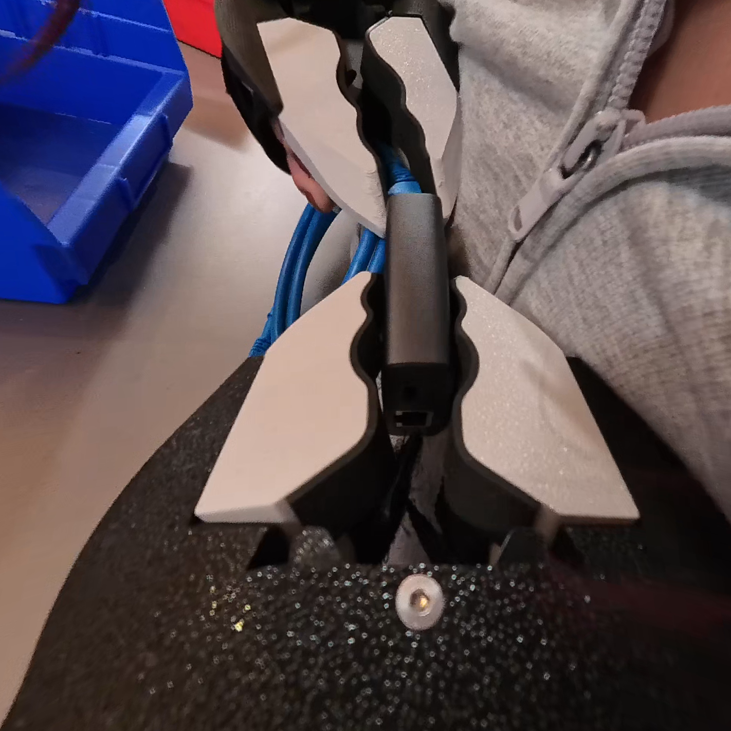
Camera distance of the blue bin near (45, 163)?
I'd say 29.7 centimeters.
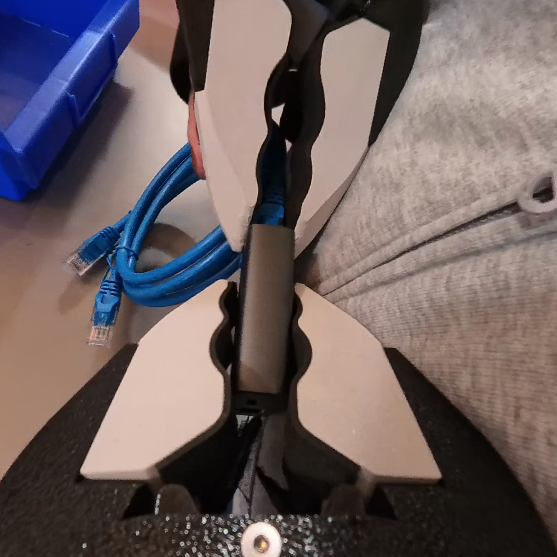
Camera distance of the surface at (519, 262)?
I'd say 8.9 centimeters.
